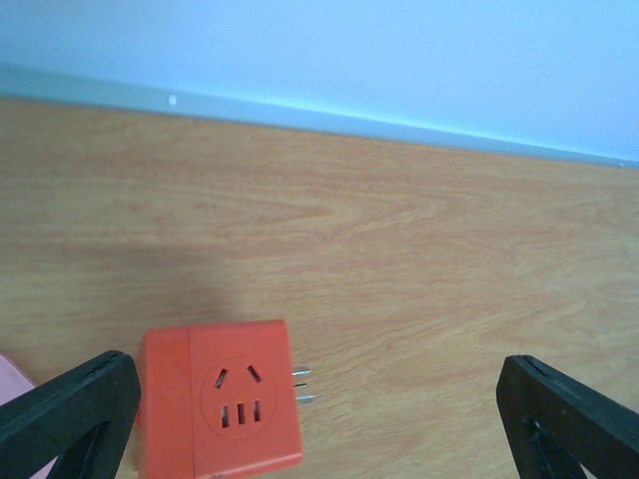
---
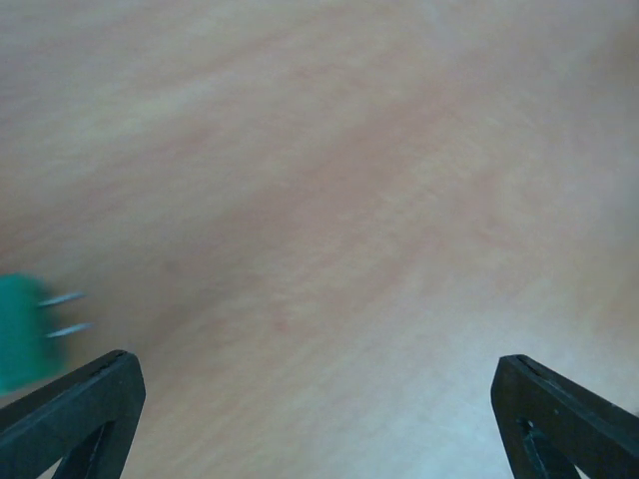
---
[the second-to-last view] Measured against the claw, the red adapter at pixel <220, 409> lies left.
